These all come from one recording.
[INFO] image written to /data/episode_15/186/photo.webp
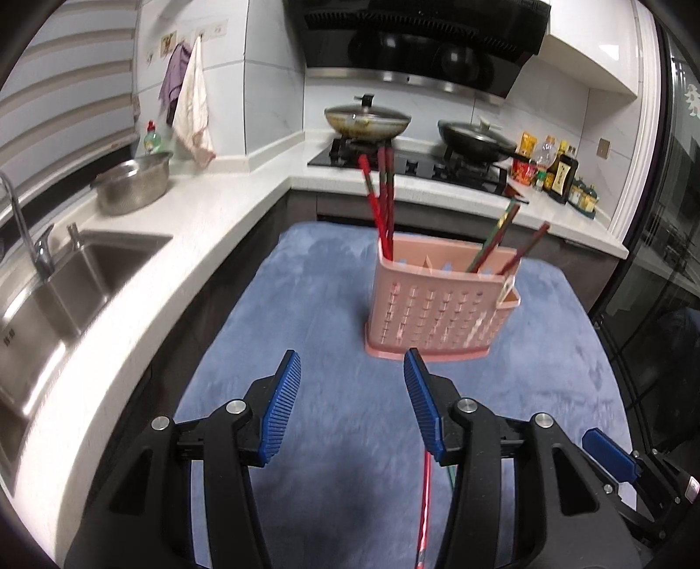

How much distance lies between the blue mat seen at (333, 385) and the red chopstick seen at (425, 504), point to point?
18.2 centimeters
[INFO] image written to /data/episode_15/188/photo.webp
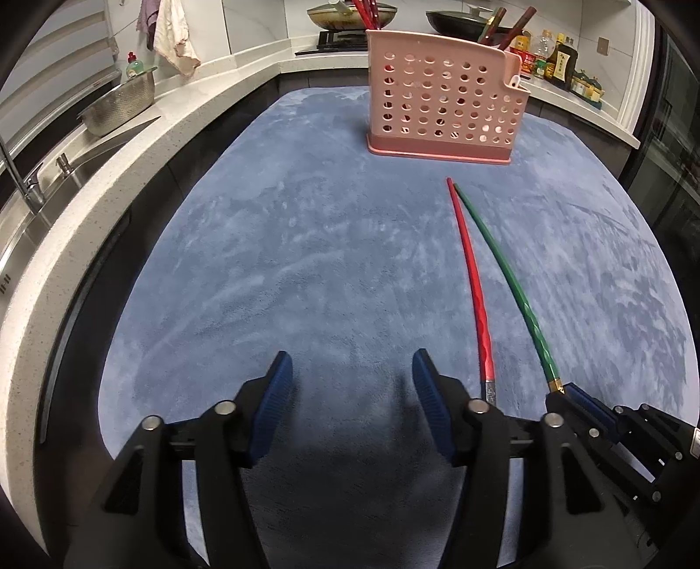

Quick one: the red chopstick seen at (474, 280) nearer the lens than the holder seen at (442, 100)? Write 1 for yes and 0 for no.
1
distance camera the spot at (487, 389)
13.8 centimeters
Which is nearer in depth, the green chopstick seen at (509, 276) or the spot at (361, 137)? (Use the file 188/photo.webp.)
The green chopstick seen at (509, 276)
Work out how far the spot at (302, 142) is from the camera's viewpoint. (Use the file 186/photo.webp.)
113.3 centimeters
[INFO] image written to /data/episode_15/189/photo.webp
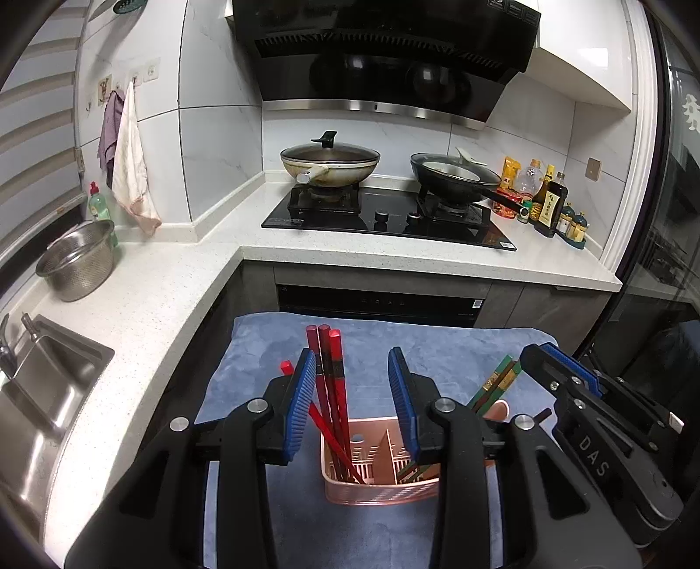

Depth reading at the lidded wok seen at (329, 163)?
69.9 centimeters
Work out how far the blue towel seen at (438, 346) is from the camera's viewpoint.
47.9 centimeters
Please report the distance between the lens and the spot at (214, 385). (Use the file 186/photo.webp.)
29.5 centimeters
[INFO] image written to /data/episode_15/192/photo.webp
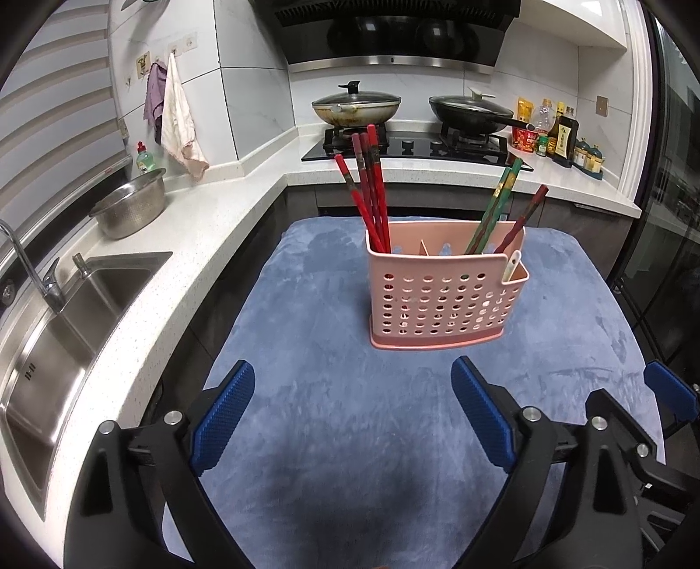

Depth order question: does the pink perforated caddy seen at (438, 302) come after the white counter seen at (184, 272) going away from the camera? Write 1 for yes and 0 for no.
0
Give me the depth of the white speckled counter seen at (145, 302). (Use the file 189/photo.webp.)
43.0 centimeters
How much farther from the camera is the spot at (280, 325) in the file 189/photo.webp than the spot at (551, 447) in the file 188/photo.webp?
44.9 centimeters
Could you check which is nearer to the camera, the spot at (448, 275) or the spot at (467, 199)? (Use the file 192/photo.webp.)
The spot at (448, 275)
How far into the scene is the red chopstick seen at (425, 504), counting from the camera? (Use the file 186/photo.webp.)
20.1 centimeters
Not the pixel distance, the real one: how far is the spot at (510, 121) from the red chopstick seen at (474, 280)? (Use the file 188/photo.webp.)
21.9 centimeters
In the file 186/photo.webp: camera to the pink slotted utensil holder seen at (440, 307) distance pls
28.4 centimeters
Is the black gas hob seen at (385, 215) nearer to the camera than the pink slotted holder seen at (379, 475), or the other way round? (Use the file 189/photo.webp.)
The pink slotted holder
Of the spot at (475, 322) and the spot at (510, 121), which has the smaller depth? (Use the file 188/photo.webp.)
The spot at (475, 322)
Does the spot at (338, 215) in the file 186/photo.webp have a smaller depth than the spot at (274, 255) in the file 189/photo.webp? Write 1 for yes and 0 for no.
0
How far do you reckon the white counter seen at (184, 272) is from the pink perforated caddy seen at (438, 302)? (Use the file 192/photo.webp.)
39.3 centimeters
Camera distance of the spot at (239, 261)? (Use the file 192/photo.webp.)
51.9 centimeters
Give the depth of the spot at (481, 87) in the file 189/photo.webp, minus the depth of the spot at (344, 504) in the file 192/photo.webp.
49.4 centimeters
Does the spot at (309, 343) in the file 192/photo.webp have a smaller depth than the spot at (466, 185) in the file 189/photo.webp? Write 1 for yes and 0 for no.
1
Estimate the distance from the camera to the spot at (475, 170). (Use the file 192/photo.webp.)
65.8 centimeters
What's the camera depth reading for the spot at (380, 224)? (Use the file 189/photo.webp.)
76.0 centimeters
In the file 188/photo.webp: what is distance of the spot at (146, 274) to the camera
20.5 centimeters
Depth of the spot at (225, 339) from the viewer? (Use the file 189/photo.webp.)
60.2 centimeters
